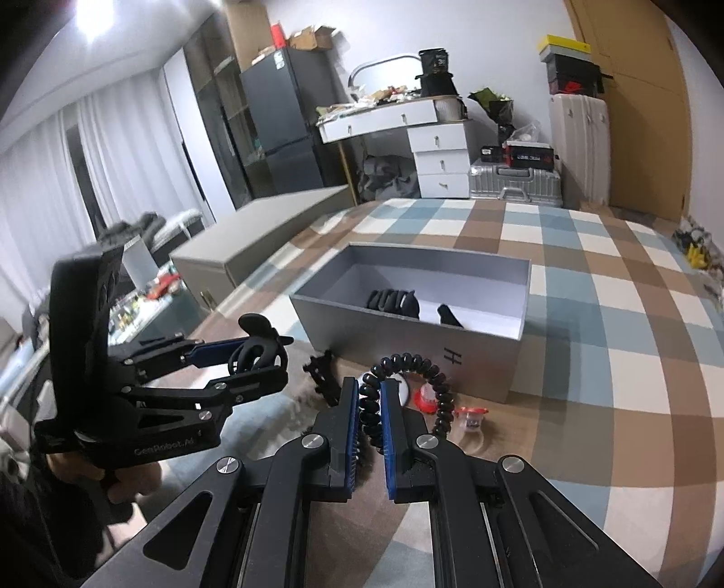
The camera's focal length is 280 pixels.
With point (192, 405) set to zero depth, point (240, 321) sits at sixty-seven millimetres.
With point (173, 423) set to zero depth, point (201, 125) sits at one thousand eight hundred twenty-three millimetres.
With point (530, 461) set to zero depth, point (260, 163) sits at one thousand nine hundred nine millimetres.
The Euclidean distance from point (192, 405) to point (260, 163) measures two thousand five hundred fifteen millimetres.
